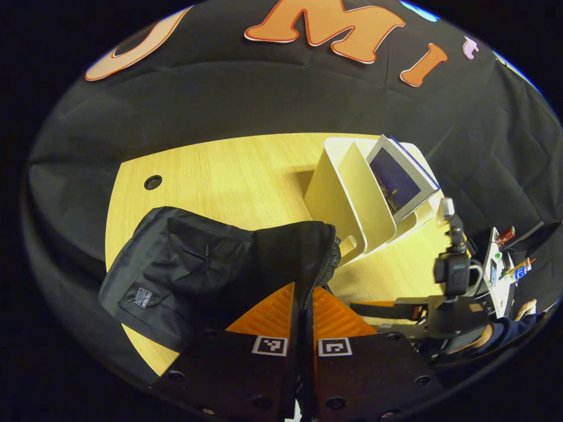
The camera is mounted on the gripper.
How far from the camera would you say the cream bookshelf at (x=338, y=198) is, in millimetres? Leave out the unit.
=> 342
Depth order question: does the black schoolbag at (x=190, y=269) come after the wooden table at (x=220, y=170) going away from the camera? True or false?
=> false
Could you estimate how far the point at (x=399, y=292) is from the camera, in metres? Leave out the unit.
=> 0.382
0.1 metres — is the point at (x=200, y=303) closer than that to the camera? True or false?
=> false
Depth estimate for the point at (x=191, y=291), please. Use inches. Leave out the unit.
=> 10.6
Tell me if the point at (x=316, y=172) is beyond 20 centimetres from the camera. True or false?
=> true
